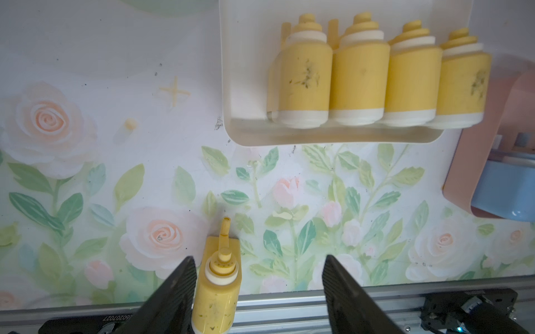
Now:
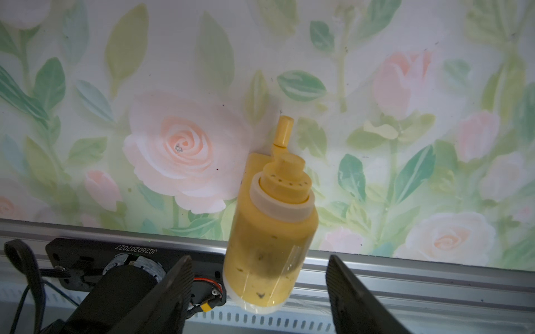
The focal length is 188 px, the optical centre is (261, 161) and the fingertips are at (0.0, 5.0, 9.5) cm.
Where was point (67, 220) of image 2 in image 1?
[62, 302]
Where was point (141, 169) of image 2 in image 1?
[131, 254]
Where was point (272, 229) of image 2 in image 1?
[215, 290]
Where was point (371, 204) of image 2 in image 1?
[287, 257]
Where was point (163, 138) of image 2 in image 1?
[149, 233]
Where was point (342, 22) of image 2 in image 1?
[251, 167]
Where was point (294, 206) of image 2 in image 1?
[226, 276]
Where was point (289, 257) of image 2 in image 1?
[227, 304]
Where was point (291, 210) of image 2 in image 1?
[225, 278]
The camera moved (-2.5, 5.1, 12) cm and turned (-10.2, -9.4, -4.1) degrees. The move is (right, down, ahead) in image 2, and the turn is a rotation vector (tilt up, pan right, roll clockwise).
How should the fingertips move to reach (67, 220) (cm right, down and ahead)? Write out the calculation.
In image 1: (62, 302)
Lens distortion: small
Corrected for the turn = (62, 302) rotated by (10.2, 9.4, 4.1) degrees = (126, 231)
Disparity in x = 126 - 67 = 59 px
Pixels from centre = 126 - 261 = -135 px
Depth = (focal length · move right - pixels from centre · move ahead) / disparity = (188 · (-2.5) - (-135) · 12) / 59 = (-470 - (-1620)) / 59 = 1150 / 59 = 19.5 cm
Right of the camera ≈ -20.2 cm
Down from the camera ≈ 5.7 cm
Offset = (right, down, depth) - fingertips = (-20.2, 5.7, 19.5) - (0.0, 5.0, 9.5) = (-20.2, 0.7, 10.0) cm
Between the fingers? no
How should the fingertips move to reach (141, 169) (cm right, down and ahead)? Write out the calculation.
In image 1: (131, 254)
Lens distortion: small, but non-square pixels can throw off triangulation
Depth by eye ≈ 17.2 cm
Right of the camera = (x - centre x) · depth / focal length = (141 - 261) · 17.2 / 188 = -11.0 cm
Down from the camera = (y - centre y) · depth / focal length = (169 - 161) · 17.2 / 188 = 0.7 cm
Offset = (right, down, depth) - fingertips = (-11.0, 0.7, 17.2) - (0.0, 5.0, 9.5) = (-11.0, -4.3, 7.7) cm
Between the fingers? no
